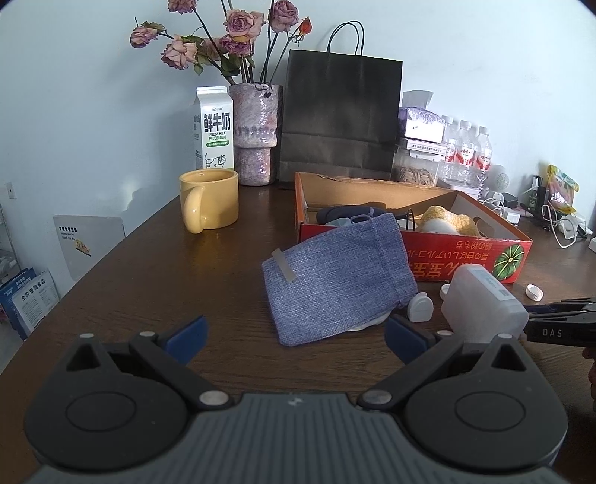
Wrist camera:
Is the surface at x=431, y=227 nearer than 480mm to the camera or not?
Yes

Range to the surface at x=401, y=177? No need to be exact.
594mm

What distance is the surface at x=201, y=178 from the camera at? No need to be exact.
448mm

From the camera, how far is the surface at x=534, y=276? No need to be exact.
338mm

